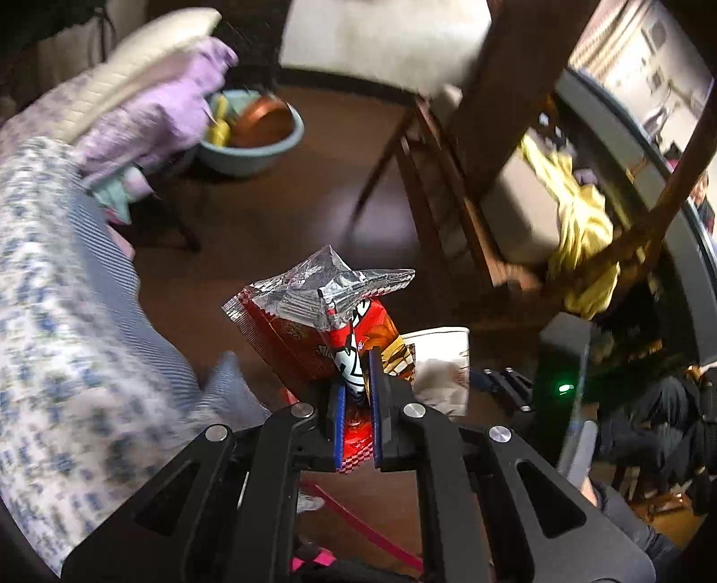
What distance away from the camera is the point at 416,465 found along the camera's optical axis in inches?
2.45

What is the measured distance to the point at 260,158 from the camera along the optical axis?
27.64 inches

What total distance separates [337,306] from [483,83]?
481mm

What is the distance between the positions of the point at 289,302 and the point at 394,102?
1639mm

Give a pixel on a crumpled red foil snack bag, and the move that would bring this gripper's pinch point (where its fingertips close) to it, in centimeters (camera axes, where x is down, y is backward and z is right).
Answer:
[323,323], offset (-2.3, 4.0, -1.1)

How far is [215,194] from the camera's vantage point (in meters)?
0.741

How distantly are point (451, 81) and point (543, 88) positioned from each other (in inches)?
54.25

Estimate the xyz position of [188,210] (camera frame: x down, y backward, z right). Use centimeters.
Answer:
(-22.9, -68.9, -50.8)

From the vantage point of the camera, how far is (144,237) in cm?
60.4

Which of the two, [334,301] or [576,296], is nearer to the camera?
[334,301]

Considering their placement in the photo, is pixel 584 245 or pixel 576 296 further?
pixel 576 296

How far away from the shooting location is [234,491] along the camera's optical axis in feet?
0.176

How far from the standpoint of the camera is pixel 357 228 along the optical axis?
86.2cm

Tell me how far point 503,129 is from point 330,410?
435 mm

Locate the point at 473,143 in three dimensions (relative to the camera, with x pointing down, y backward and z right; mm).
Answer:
(-249, -401, 197)

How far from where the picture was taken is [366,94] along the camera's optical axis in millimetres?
1253

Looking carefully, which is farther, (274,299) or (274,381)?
(274,381)

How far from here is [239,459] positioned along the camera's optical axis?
0.061m

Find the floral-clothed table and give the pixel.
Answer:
(67,359)
